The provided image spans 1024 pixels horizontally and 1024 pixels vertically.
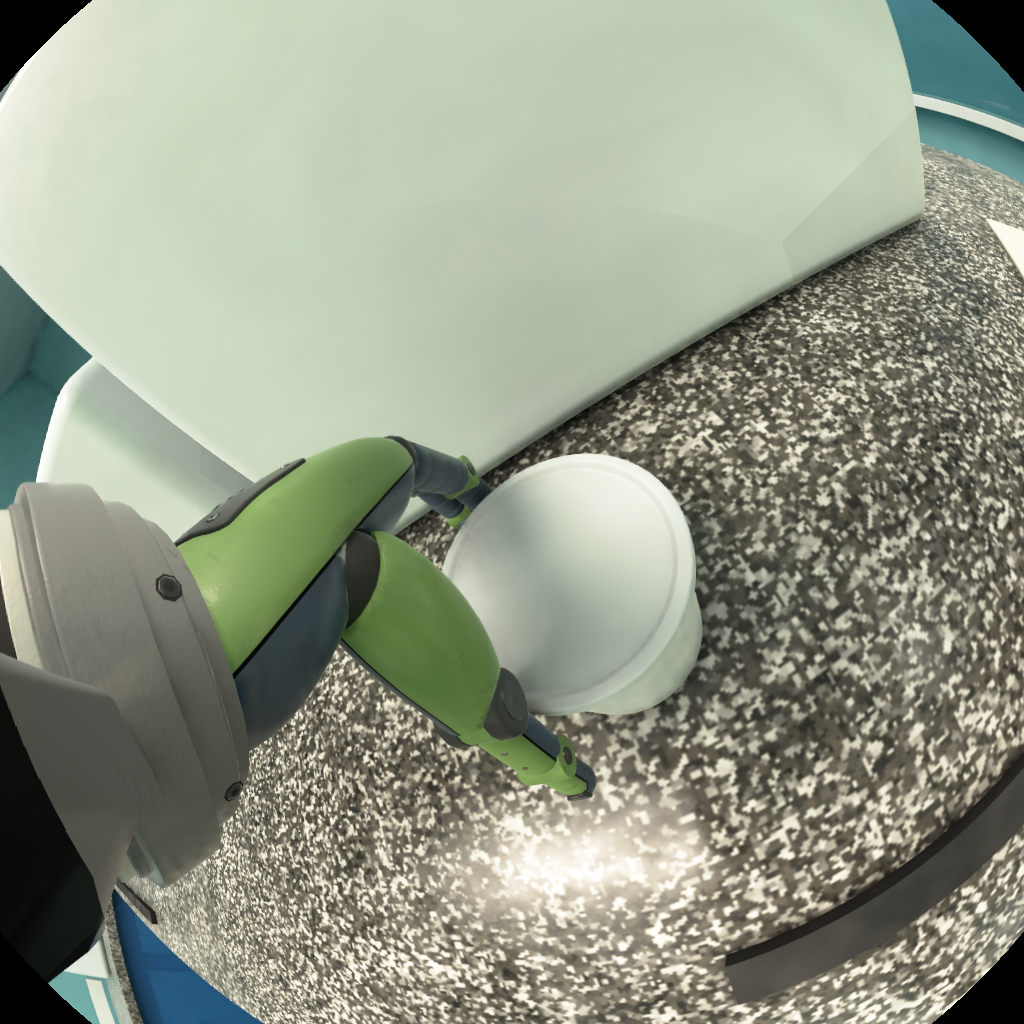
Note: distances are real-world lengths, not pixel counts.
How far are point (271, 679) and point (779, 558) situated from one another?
0.230m

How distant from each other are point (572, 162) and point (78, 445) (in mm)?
455

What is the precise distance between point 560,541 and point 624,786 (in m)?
0.139

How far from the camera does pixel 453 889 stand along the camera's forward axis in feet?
0.554

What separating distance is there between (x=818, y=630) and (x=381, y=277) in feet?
1.004

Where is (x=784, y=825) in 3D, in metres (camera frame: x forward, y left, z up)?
(0.115, -0.129, -0.148)

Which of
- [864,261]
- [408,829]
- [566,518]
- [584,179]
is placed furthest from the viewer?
[864,261]

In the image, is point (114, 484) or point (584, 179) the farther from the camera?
point (114, 484)

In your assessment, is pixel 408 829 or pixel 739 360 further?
pixel 739 360

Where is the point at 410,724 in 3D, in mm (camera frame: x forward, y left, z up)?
(252, 73, -152)

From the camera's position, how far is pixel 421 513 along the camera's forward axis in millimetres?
340

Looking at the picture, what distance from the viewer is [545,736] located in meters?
0.112

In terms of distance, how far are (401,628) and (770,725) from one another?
0.184 m

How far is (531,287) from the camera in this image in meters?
0.223

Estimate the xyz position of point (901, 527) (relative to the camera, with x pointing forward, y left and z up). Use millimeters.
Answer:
(149, -220, -9)

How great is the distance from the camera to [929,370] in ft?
0.541

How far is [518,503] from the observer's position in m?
0.170

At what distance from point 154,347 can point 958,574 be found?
49.2cm

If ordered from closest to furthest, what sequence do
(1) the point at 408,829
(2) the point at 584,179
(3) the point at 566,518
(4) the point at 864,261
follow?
1. (3) the point at 566,518
2. (2) the point at 584,179
3. (1) the point at 408,829
4. (4) the point at 864,261

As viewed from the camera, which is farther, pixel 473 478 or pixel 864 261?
pixel 864 261

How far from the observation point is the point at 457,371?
25.3 centimetres

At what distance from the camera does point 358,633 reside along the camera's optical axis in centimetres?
7.5

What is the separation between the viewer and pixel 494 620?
146mm
